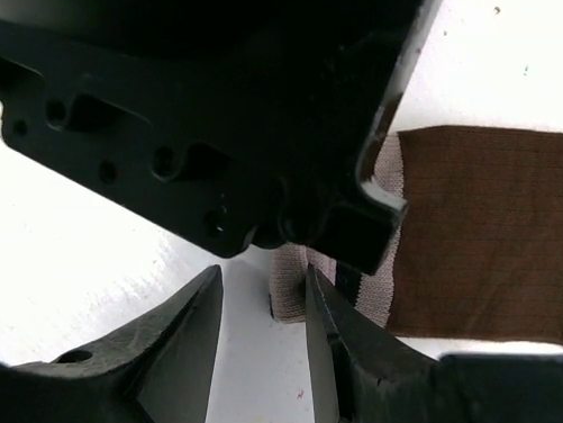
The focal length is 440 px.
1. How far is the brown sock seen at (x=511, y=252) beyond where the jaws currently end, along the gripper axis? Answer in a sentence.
The axial distance from the jaws to the brown sock seen at (x=511, y=252) is 1.7 cm.
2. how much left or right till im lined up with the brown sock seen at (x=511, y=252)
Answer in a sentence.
Relative to the jaws, the side-to-side position of the brown sock seen at (x=511, y=252) is 9.4 cm right.
